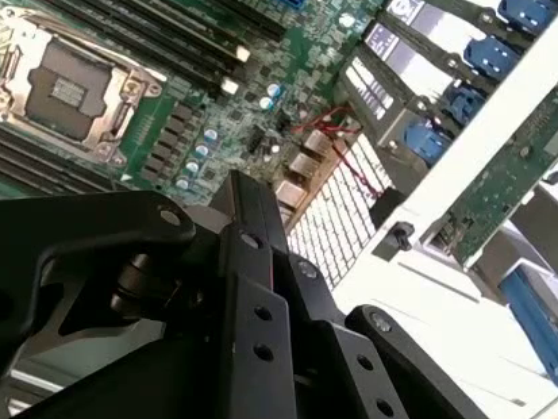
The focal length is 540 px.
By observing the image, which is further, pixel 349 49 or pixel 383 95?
pixel 349 49

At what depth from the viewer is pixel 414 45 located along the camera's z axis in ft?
0.86

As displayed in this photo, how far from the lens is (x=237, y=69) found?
0.31 metres

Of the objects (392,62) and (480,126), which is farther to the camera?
(392,62)

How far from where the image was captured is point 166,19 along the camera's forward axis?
1.016 feet

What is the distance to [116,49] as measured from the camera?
0.32m

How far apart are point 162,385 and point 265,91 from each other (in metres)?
0.28

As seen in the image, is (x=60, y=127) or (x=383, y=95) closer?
(x=383, y=95)

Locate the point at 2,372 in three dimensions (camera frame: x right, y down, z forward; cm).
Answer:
(-3.6, 2.1, 6.6)

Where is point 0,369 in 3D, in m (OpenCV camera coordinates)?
(-0.036, 0.021, 0.065)

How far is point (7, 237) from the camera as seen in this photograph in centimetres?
7.7

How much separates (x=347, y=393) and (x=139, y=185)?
302mm

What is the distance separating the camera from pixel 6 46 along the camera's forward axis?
0.31 meters

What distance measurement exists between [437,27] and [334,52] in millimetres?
69

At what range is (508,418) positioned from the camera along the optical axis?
55.0 cm

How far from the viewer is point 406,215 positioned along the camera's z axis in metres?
0.22
